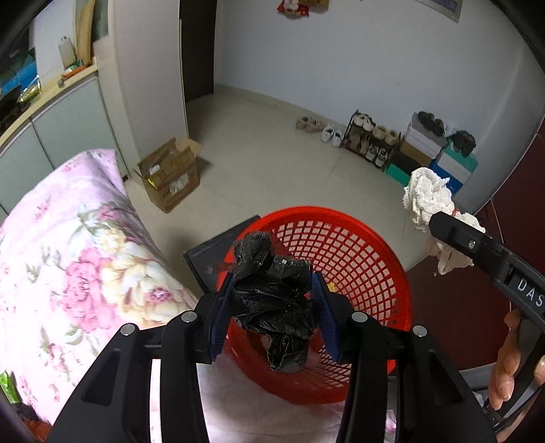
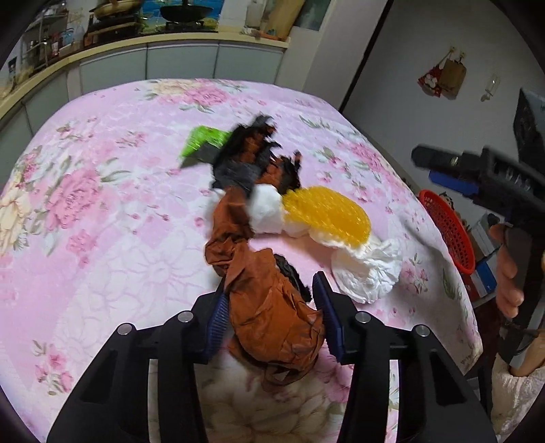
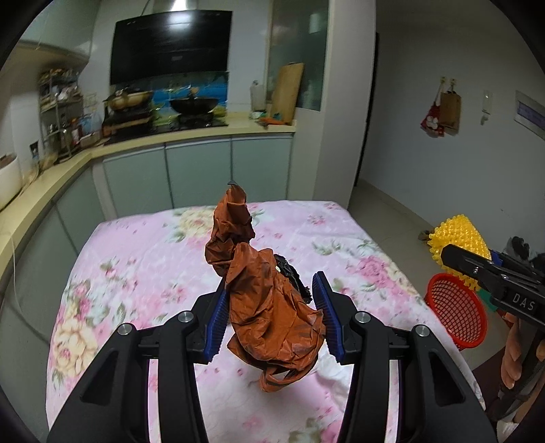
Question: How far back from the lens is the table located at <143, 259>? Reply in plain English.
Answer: From where the picture was taken, the table located at <143, 259> is about 33.4 centimeters away.

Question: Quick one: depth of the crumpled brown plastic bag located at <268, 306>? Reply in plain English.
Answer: Seen from the camera, the crumpled brown plastic bag located at <268, 306> lies at a depth of 8.7 centimeters.

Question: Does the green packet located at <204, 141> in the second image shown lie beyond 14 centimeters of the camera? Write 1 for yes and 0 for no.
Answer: 1

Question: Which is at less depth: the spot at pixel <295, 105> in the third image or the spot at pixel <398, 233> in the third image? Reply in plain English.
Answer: Out of the spot at pixel <295, 105> in the third image and the spot at pixel <398, 233> in the third image, closest to the camera is the spot at pixel <295, 105> in the third image.

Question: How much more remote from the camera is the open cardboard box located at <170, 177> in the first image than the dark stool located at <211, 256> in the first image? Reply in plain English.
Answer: Measured from the camera, the open cardboard box located at <170, 177> in the first image sits behind the dark stool located at <211, 256> in the first image by 51.0 centimeters.

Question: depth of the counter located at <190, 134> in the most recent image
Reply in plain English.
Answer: From the lens, the counter located at <190, 134> in the most recent image is about 95.7 centimeters away.

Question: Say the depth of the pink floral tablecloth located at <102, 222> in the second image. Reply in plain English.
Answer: The pink floral tablecloth located at <102, 222> in the second image lies at roughly 13.7 centimeters from the camera.

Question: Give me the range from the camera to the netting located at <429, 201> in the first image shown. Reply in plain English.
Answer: The photo places the netting located at <429, 201> in the first image shown at a depth of 11.8 centimeters.

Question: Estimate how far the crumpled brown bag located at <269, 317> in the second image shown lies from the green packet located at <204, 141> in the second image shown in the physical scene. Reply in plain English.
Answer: A straight line from the green packet located at <204, 141> in the second image shown to the crumpled brown bag located at <269, 317> in the second image shown would be 17.1 centimeters long.

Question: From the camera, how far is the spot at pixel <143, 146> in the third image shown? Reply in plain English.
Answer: Looking through the camera, the spot at pixel <143, 146> in the third image shown is about 87.1 centimeters away.

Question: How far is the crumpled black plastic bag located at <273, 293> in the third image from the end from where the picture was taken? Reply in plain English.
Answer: The crumpled black plastic bag located at <273, 293> in the third image from the end sits 9.6 centimeters from the camera.

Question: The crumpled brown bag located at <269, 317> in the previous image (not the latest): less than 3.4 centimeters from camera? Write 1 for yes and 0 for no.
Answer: 0

